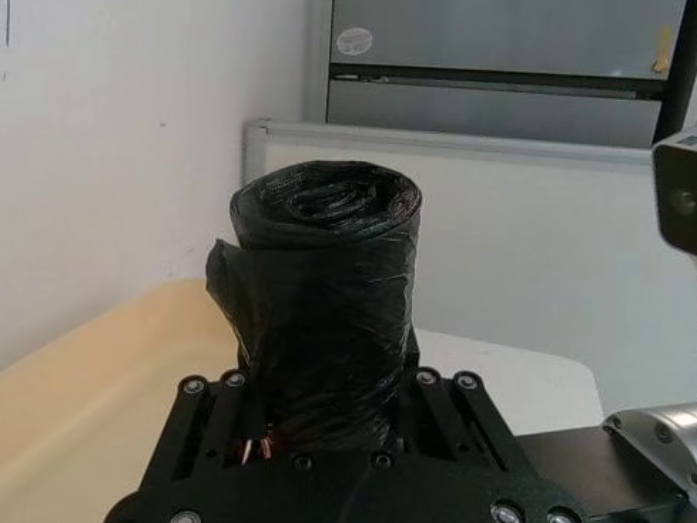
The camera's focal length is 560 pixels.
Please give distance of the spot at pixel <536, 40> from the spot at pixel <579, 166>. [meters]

Approximately 0.315 meters

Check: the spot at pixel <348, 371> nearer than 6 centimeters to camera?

No

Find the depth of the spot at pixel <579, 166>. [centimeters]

Approximately 73.1 centimeters

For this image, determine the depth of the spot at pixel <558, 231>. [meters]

Approximately 0.758 meters

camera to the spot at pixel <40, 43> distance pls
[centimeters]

Approximately 44.6 centimeters

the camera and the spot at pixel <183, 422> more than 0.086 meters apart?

Yes

